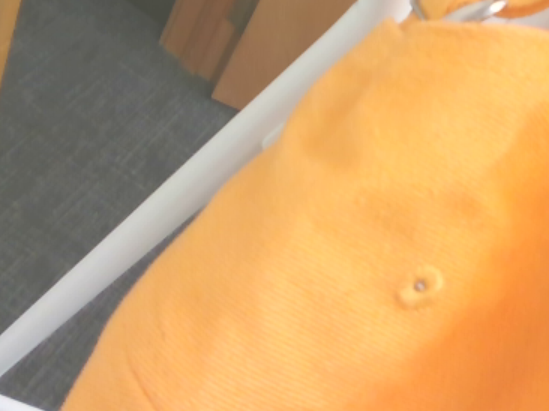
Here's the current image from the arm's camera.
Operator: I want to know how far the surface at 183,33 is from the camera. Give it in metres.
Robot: The estimated depth of the surface at 183,33 from the camera is 1.892 m.
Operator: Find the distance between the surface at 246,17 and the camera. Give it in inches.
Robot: From the viewpoint of this photo, the surface at 246,17 is 70.7 in away.
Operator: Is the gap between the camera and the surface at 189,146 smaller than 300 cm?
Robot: Yes.
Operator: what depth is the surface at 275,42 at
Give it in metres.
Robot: Along the camera's viewing axis, the surface at 275,42 is 1.798 m out.
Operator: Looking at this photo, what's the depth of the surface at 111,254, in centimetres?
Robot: In camera coordinates, the surface at 111,254 has a depth of 42.0 cm.
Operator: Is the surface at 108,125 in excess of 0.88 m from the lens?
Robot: Yes.
